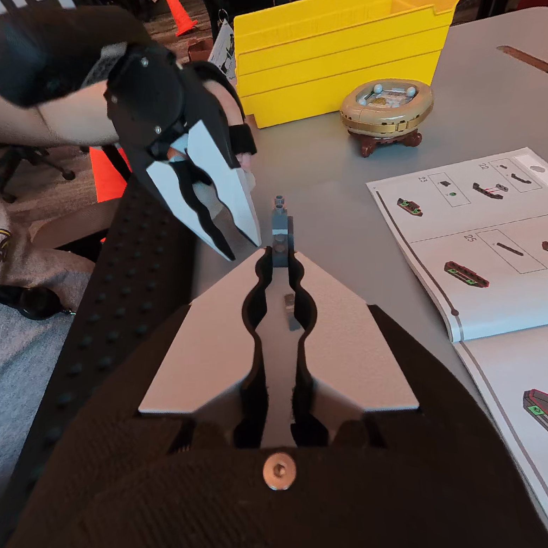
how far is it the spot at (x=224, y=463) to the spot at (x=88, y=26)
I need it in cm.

23 cm

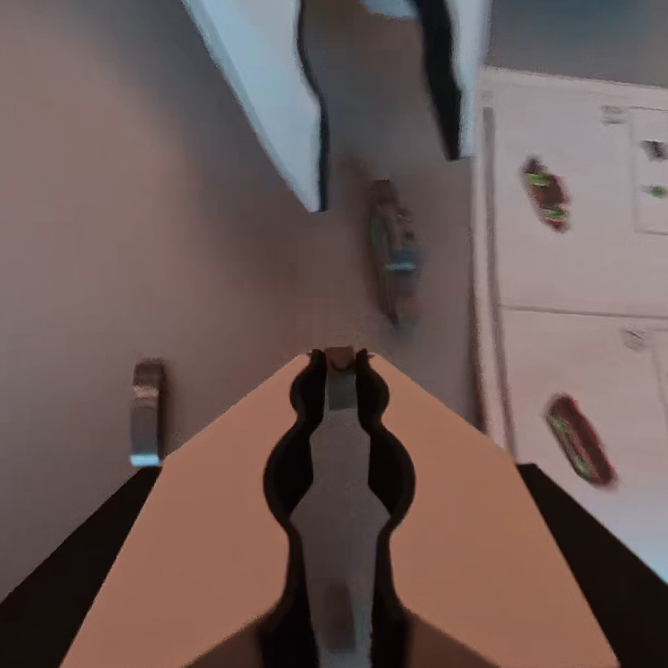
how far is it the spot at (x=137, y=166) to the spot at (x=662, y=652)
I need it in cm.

20 cm

